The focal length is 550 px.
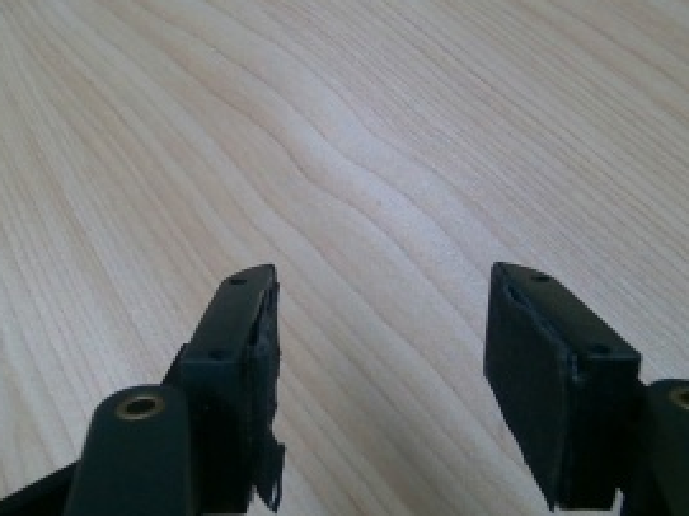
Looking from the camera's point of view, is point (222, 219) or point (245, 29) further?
point (245, 29)

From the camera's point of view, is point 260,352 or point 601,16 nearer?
point 260,352

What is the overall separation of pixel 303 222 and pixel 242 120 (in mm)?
47

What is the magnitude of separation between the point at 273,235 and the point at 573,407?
11.8 centimetres

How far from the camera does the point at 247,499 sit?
2.86 inches

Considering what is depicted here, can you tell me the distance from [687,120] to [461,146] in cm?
7.4

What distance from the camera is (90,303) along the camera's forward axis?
0.165m

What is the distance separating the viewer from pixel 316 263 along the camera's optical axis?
167 millimetres

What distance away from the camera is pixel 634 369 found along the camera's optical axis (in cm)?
6.8

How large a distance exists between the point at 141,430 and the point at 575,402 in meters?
0.053

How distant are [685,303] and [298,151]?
124 mm

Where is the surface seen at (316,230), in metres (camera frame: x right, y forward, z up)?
(-0.009, 0.172, 0.009)

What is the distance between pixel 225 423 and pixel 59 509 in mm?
21

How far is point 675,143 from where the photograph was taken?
0.178 meters

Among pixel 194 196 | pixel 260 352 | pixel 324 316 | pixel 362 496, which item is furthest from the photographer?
pixel 194 196

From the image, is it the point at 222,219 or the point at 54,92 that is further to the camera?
the point at 54,92

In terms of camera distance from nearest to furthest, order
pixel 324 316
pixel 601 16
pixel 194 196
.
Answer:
pixel 324 316, pixel 194 196, pixel 601 16

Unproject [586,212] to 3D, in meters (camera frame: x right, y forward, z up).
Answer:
(0.073, 0.169, 0.014)

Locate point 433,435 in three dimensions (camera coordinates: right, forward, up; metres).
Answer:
(0.023, 0.143, -0.046)

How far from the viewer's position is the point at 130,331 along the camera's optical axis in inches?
6.32

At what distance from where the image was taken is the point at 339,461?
5.57 inches

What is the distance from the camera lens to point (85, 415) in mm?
150

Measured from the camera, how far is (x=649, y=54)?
0.195 m
